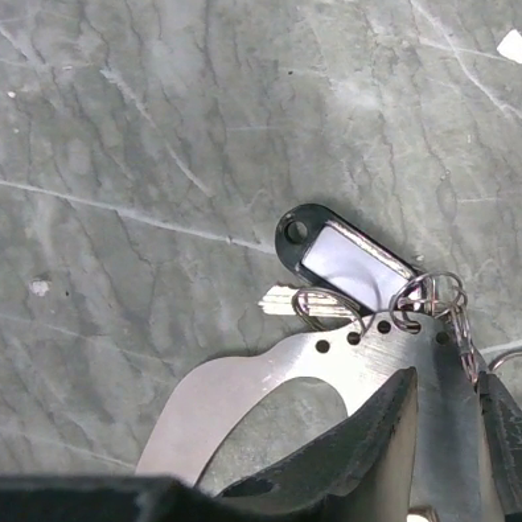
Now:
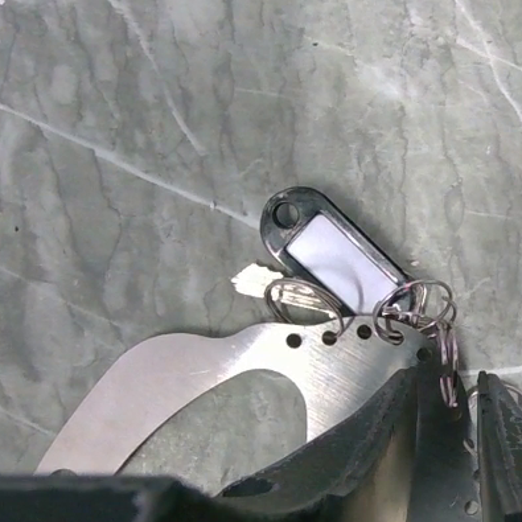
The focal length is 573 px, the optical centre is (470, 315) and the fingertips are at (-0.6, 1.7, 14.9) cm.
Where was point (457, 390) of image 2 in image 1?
[478, 365]
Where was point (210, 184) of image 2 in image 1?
[223, 221]
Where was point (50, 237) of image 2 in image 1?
[96, 295]
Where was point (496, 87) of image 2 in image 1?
[465, 77]
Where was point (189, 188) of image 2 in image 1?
[205, 228]
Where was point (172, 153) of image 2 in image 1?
[184, 200]
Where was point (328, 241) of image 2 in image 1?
[338, 249]
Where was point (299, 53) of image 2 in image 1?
[277, 84]
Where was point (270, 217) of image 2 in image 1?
[282, 236]
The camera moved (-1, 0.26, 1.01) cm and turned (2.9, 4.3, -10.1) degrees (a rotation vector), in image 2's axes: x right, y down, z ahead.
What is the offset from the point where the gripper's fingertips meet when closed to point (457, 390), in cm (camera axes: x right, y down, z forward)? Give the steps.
Same point in image 1: (478, 365)
Lens distortion: small
With the camera's turn undone = (478, 365) rotated by (-2.9, -4.3, 10.1) degrees = (424, 391)
Disparity in x = 424 - 457 = -33 px
Pixels from centre = 424 - 470 = -46 px
Depth = (focal length * move right - pixels from centre * move ahead) / disparity = (573 * (-1) - (-46) * 1.01) / (-33) = (-573 - (-46.46)) / (-33) = -526.54 / (-33) = 16.0 cm
Right of the camera = (x - centre x) * depth / focal length = (457 - 470) * 16.0 / 573 = -0.4 cm
Down from the camera = (y - centre y) * depth / focal length = (390 - 315) * 16.0 / 573 = 2.1 cm
Offset = (right, down, depth) - fingertips = (-0.4, 2.1, 16.0) - (-0.6, 1.7, 14.9) = (0.2, 0.4, 1.1) cm
Would closing now pinch that exact spot? yes
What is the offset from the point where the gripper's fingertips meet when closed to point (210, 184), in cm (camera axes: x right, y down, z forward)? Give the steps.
Same point in image 1: (223, 221)
Lens distortion: small
With the camera's turn undone = (223, 221) rotated by (-2.9, -4.3, 10.1) degrees = (192, 201)
Disparity in x = 192 - 210 = -18 px
Pixels from centre = 192 - 470 = -278 px
Depth = (focal length * move right - pixels from centre * move ahead) / disparity = (573 * (-1) - (-278) * 1.01) / (-18) = (-573 - (-280.78)) / (-18) = -292.22 / (-18) = 16.2 cm
Right of the camera = (x - centre x) * depth / focal length = (210 - 470) * 16.2 / 573 = -7.4 cm
Down from the camera = (y - centre y) * depth / focal length = (184 - 315) * 16.2 / 573 = -3.7 cm
Offset = (right, down, depth) - fingertips = (-7.4, -3.7, 16.2) - (-0.6, 1.7, 14.9) = (-6.8, -5.4, 1.3) cm
Would closing now pinch that exact spot? no
